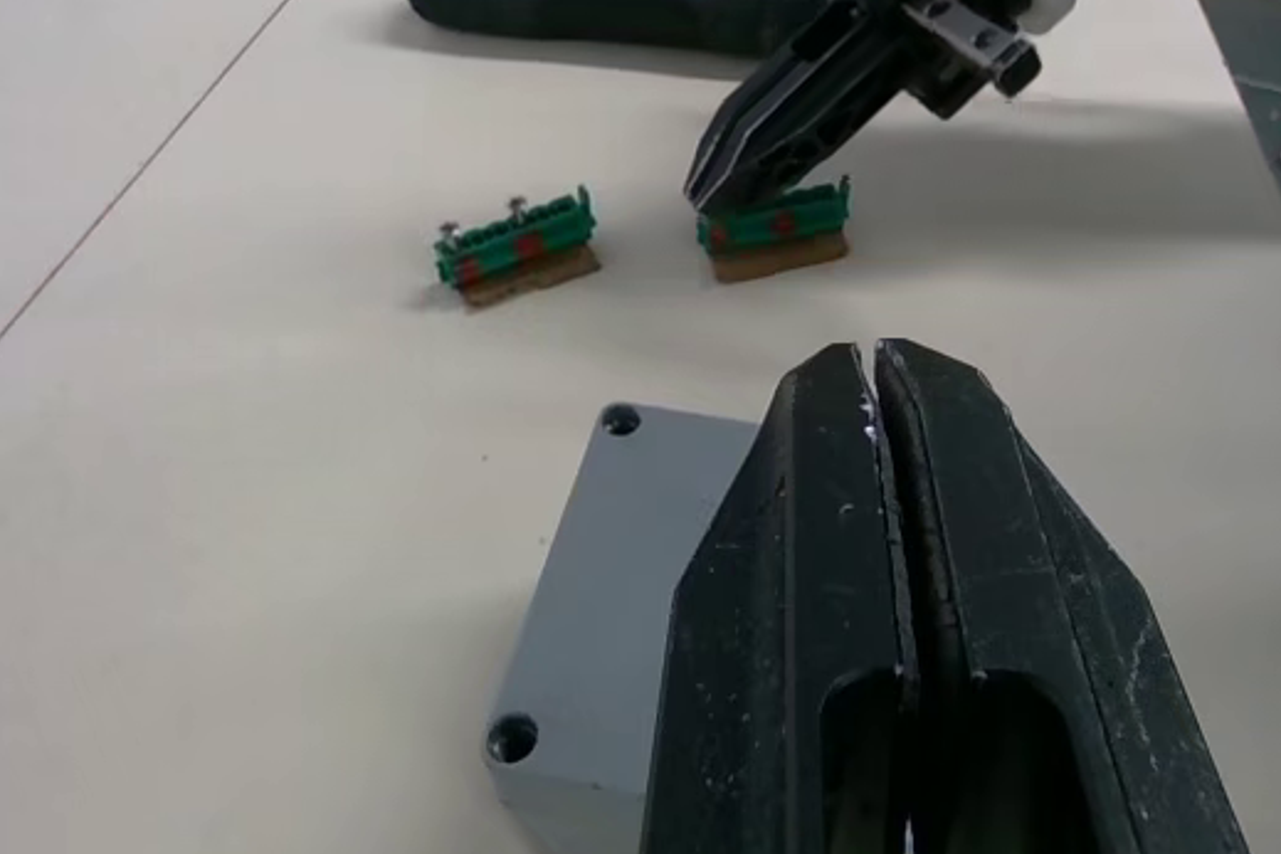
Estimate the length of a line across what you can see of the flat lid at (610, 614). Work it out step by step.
True size: about 8.0 cm
Endpoints: (547, 845), (667, 410)
Size in pixels = sqrt((667 - 547)^2 + (845 - 410)^2) = 451 px
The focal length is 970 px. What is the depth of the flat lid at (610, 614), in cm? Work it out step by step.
Depth = focal length * true size / size in pixels = 970 * 8.0 / 451 = 17.2 cm
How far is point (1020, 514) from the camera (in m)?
0.068
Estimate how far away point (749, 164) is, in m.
0.278
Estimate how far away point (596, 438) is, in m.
0.187
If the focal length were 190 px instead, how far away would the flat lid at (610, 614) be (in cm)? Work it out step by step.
Depth = focal length * true size / size in pixels = 190 * 8.0 / 451 = 3.4 cm
